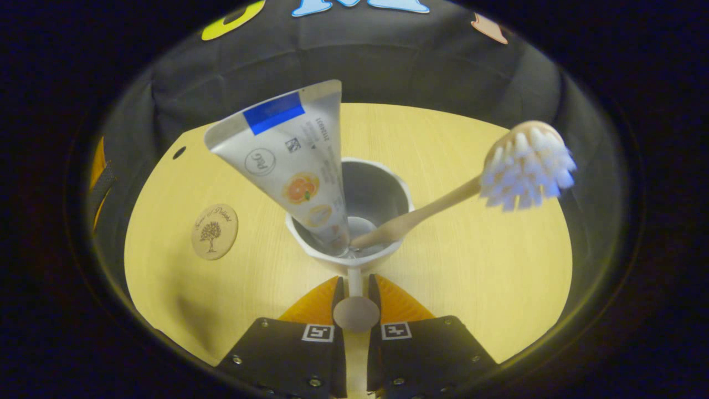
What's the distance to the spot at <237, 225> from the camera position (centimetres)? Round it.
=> 19cm
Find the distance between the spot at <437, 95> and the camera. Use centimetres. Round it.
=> 39cm
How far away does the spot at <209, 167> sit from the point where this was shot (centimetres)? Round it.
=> 25cm
